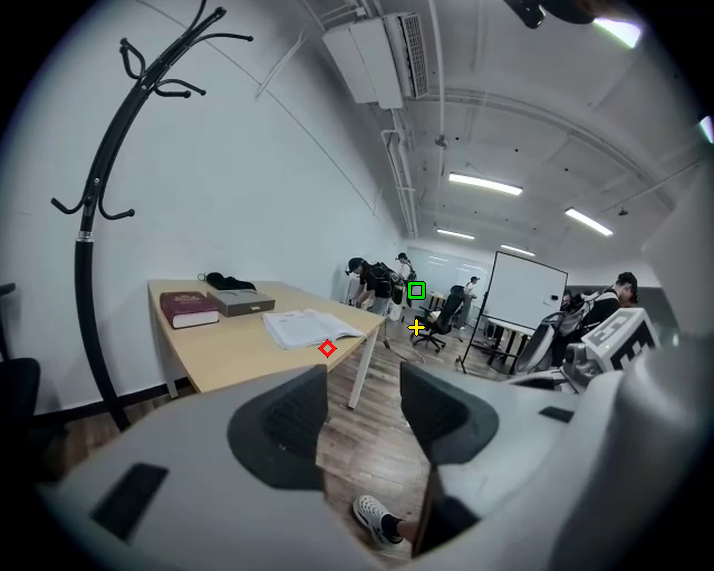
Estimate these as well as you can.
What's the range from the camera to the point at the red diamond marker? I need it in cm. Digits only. 52
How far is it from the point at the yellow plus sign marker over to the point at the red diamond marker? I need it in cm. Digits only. 362
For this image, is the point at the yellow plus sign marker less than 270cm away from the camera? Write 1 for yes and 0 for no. 0
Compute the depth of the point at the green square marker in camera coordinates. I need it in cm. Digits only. 542
